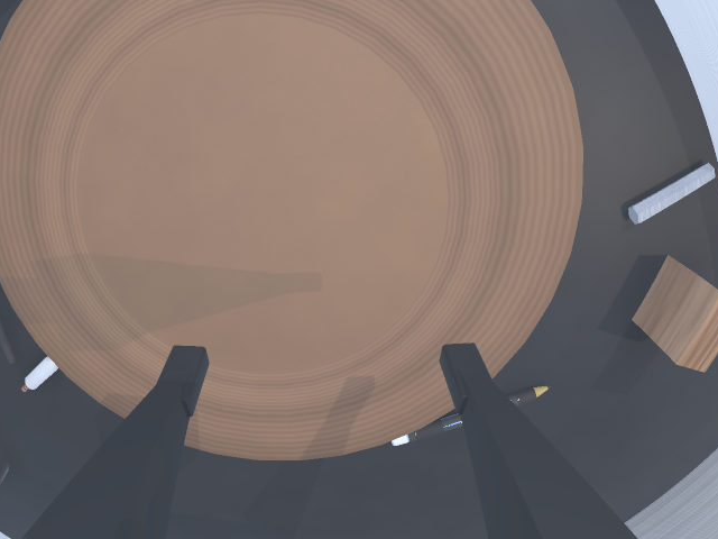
> is the plate located at (278,202) closer than 88mm to the camera
a: No
b: Yes
a
> How far into the scene is the cube located at (687,316), counting from the camera?
a: 317mm
b: 154mm
b
> Compare the depth of the surface at (220,98) and the pen located at (456,420). Which is farther?
a: the surface at (220,98)
b: the pen located at (456,420)
b
> The surface at (39,478) is further than the surface at (54,259) by how much?
a: 165mm
b: 89mm
b
> If you measured straight from the cube located at (687,316) to the surface at (389,84) with a ruler, what would you get?
a: 489mm
b: 186mm
c: 302mm
d: 792mm
b
> Estimate how far from the lens the plug located at (39,374) is.
a: 159mm
b: 757mm
c: 1651mm
d: 347mm
a
> In this image, which is closer: the surface at (682,186) or the surface at (389,84)?
a: the surface at (682,186)
b: the surface at (389,84)
b
